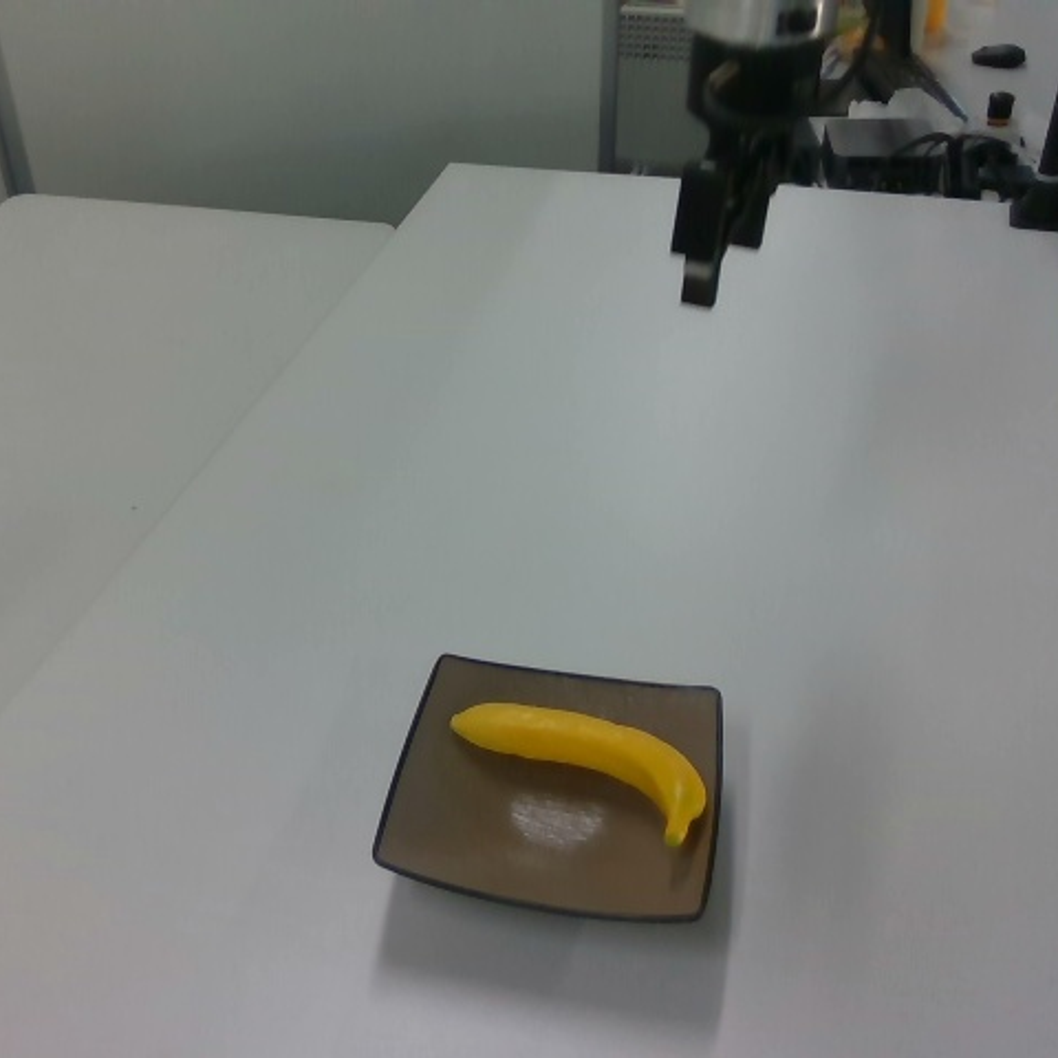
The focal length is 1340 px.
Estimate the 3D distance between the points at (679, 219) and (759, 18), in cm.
12.1
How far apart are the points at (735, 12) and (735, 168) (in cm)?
9.4
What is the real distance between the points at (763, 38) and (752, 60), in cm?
1.8
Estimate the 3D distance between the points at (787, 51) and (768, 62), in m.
0.03
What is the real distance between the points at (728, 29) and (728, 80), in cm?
3.2
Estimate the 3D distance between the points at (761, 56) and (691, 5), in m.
0.05
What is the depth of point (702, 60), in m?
0.80
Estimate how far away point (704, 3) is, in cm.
77.5
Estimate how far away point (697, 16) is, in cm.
78.4
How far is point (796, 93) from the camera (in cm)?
79.4
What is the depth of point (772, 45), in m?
0.78
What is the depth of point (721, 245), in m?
0.84
